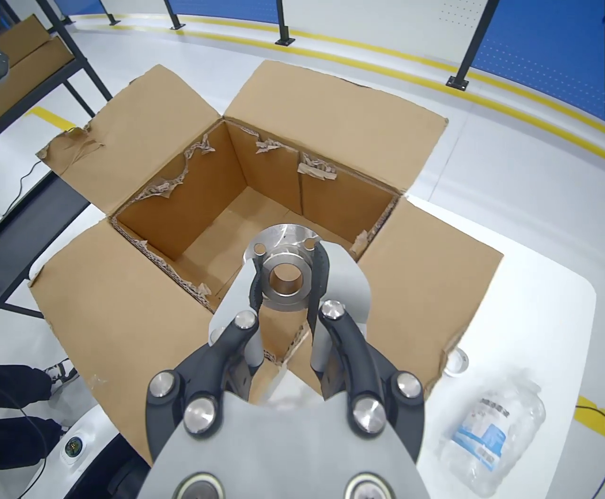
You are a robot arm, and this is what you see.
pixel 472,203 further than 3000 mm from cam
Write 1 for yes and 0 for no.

0

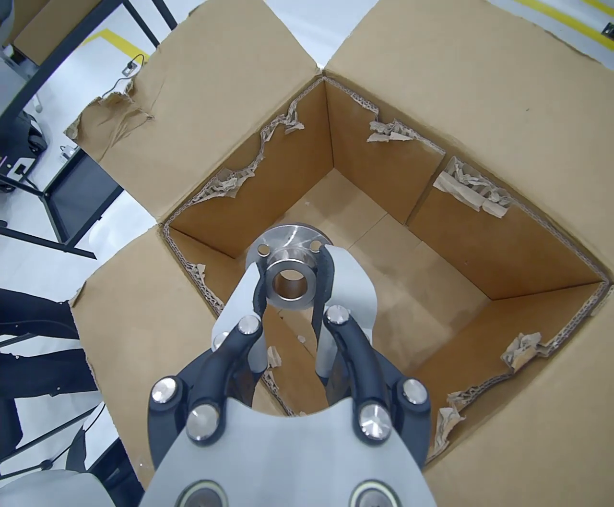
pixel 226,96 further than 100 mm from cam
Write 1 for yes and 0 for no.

1

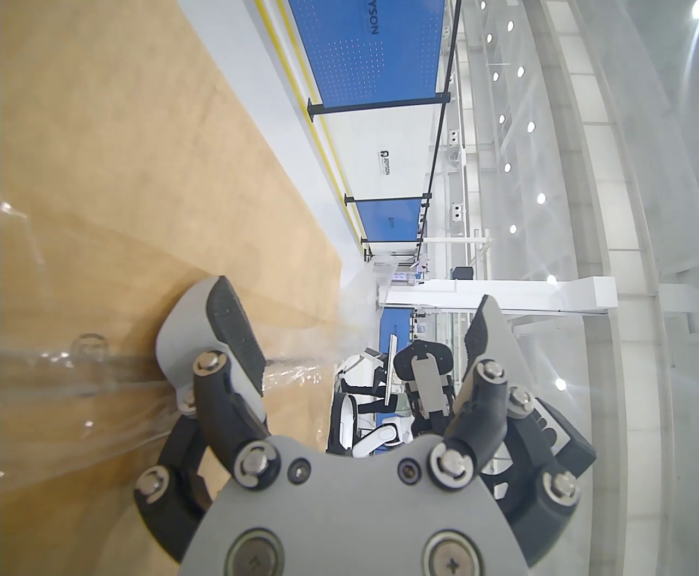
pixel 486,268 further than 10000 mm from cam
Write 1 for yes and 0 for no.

0

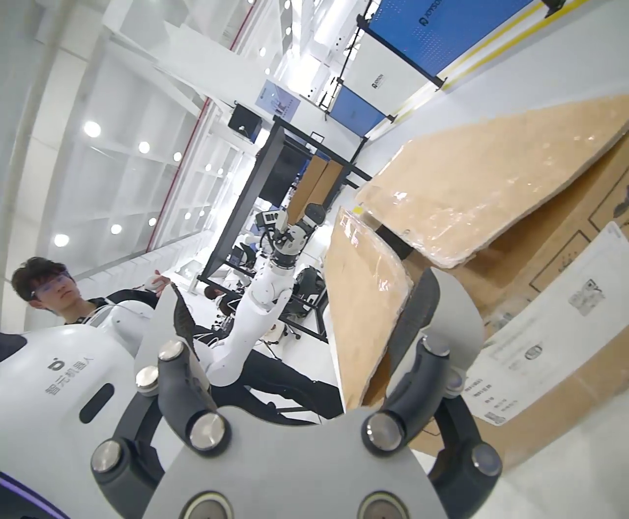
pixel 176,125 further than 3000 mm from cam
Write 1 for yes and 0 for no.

1

